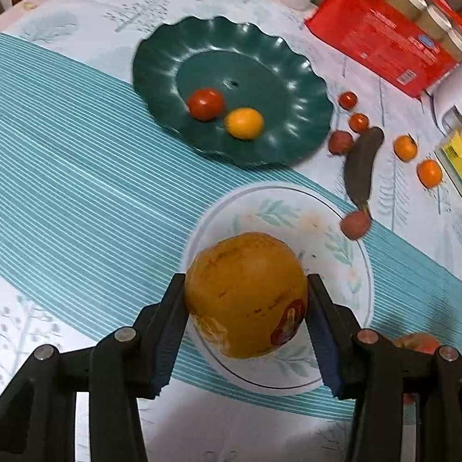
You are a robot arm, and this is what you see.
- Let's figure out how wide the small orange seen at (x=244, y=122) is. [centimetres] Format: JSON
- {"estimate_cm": 3.9}
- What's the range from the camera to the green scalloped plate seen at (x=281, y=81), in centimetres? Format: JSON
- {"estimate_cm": 34.2}
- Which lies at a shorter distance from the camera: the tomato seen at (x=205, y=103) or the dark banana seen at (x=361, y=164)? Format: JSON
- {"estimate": "tomato"}
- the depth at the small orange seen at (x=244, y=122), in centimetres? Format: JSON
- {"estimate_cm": 26.1}
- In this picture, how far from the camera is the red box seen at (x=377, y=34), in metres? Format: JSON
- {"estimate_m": 0.386}
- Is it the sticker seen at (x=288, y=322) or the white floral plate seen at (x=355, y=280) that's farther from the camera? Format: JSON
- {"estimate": "white floral plate"}
